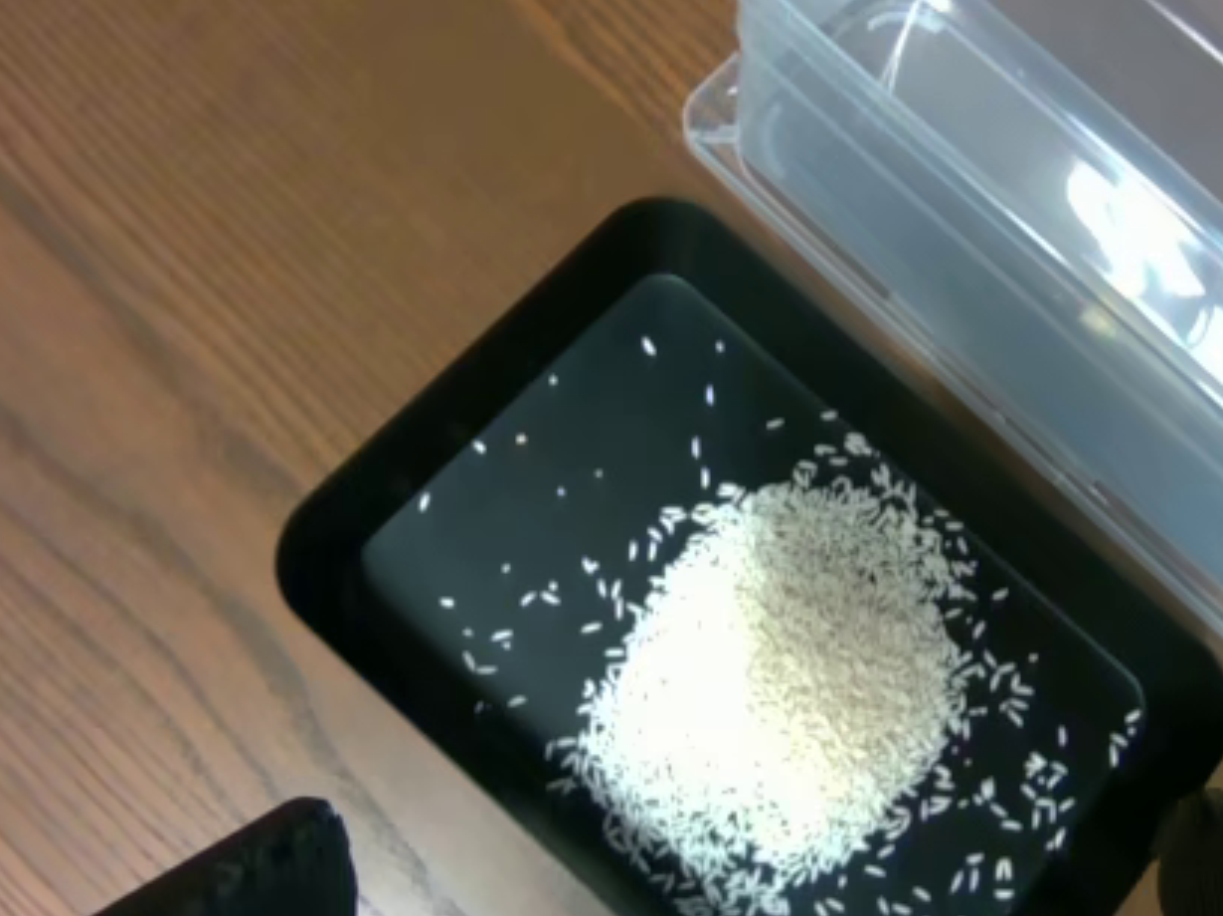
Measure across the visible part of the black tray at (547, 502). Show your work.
True size: about 20.1 cm
Opposite edges: (573, 870), (963, 438)
Size in the image = sqrt((963 - 573)^2 + (870 - 438)^2) = 582 px
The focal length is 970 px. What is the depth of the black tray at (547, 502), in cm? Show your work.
Depth = focal length * true size / size in the image = 970 * 20.1 / 582 = 33.5 cm
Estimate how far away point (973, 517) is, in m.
0.36
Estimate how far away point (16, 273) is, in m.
0.34
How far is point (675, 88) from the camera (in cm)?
39.0
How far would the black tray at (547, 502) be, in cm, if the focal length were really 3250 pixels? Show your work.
Depth = focal length * true size / size in the image = 3250 * 20.1 / 582 = 112.2 cm
